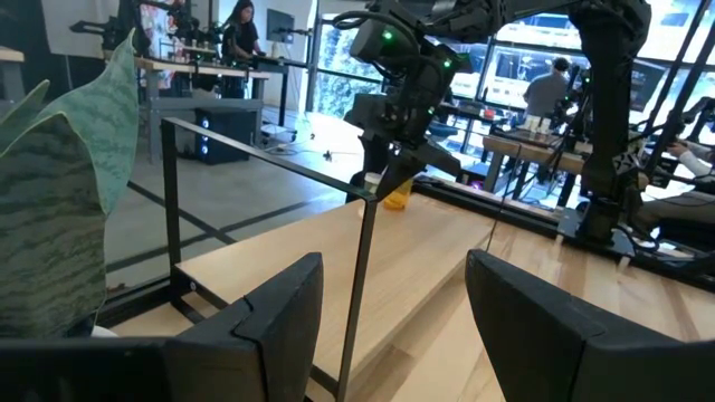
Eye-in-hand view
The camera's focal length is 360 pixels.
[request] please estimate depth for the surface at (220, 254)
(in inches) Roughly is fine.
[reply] 14 inches
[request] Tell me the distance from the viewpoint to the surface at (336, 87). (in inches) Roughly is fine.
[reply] 175 inches
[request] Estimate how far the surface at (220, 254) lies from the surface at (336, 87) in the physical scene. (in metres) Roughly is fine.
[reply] 4.36 metres
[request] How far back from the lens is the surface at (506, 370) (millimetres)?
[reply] 83 millimetres
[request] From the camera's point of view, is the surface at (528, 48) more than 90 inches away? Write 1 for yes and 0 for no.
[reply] 1
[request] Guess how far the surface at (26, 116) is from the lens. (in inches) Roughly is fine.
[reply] 5 inches
